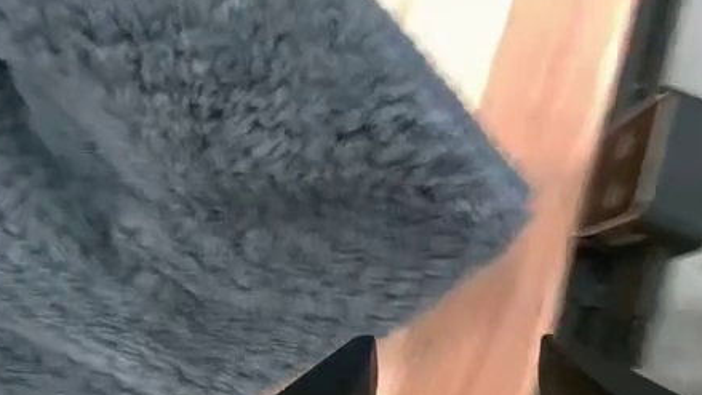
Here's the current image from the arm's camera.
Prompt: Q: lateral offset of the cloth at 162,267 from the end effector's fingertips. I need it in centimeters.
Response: About 8.3 cm left.

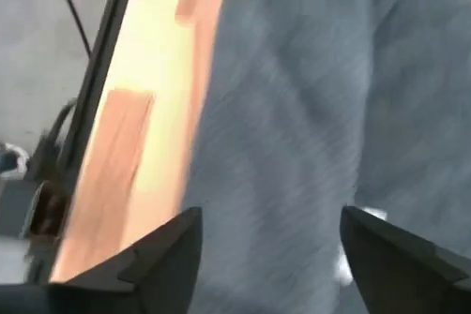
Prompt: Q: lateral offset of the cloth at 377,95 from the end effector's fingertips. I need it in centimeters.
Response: About 10.8 cm right.

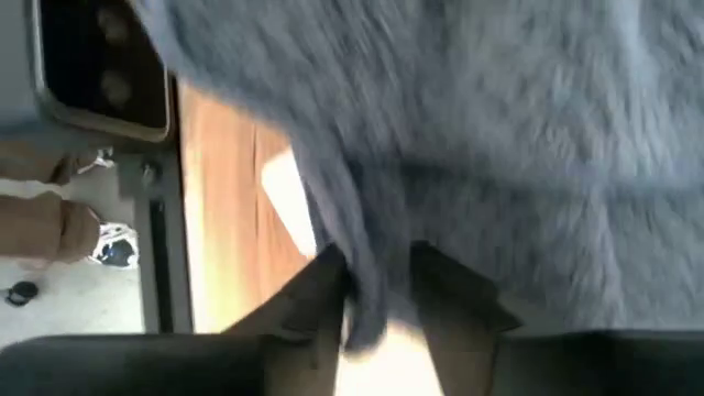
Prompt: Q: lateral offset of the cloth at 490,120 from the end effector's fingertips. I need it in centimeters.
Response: About 3.4 cm right.

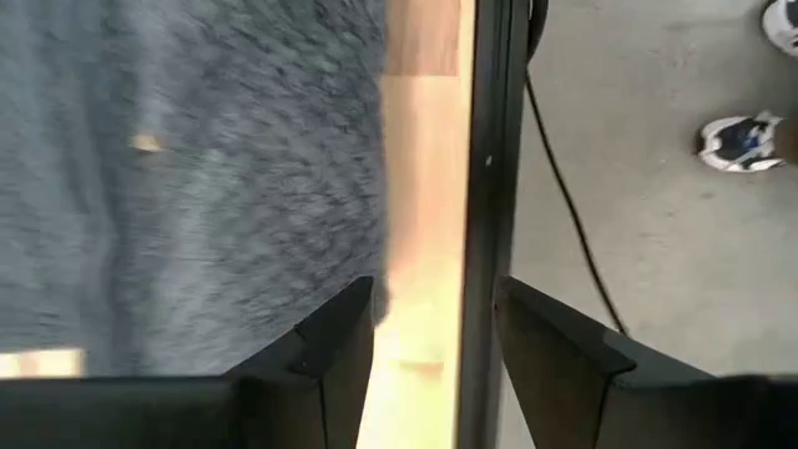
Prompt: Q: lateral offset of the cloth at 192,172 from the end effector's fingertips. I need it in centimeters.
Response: About 10.1 cm left.

